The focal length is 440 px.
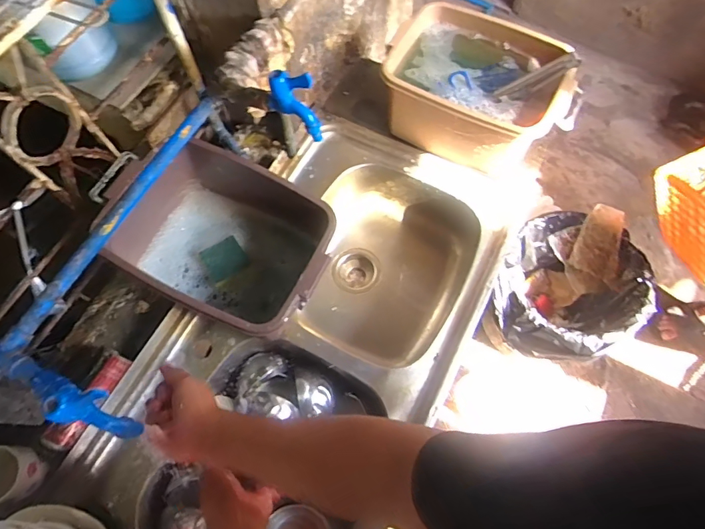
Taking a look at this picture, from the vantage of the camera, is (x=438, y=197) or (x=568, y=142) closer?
(x=438, y=197)

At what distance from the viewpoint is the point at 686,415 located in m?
1.280

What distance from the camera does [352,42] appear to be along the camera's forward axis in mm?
1007

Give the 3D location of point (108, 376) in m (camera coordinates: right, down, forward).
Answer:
(-0.409, 0.188, 0.745)

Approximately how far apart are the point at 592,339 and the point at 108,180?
1083 millimetres

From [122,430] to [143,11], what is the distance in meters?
0.747

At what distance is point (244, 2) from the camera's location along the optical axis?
670 mm

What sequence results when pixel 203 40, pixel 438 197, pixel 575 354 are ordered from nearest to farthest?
pixel 203 40 → pixel 438 197 → pixel 575 354

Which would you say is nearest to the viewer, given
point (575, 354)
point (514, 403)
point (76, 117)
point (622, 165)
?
point (76, 117)

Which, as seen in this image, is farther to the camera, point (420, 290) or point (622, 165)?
point (622, 165)

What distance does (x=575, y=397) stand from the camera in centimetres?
139.6

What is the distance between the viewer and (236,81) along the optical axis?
2.120ft

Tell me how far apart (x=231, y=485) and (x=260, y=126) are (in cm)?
71.4

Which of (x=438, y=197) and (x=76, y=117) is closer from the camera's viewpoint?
(x=76, y=117)

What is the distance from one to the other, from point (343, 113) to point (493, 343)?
0.878 metres

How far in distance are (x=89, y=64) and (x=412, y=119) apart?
1.955 feet

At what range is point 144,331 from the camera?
853 millimetres

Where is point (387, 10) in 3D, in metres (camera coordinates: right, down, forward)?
(0.086, -0.626, 1.097)

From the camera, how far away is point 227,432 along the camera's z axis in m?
0.529

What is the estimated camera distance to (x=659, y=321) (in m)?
1.452

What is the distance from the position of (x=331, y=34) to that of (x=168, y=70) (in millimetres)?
328

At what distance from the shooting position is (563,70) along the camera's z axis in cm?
79.6

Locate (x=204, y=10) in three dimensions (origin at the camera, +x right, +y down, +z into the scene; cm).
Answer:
(-24.9, -42.7, 74.6)
